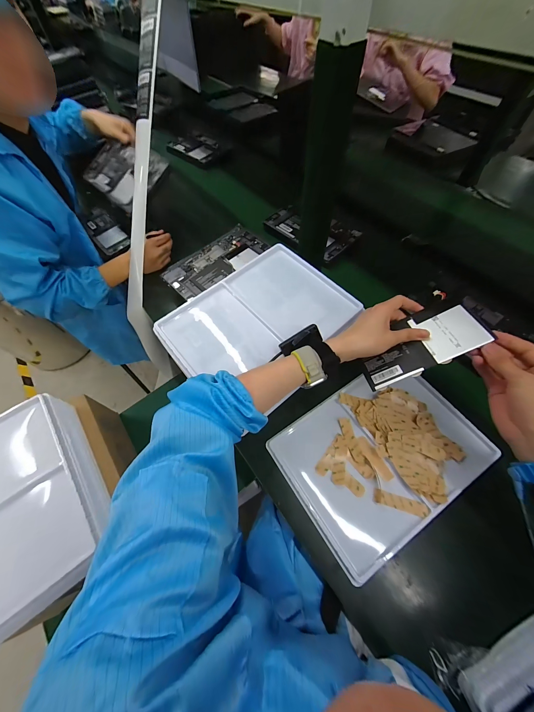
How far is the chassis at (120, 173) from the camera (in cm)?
71.0
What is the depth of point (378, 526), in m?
0.436
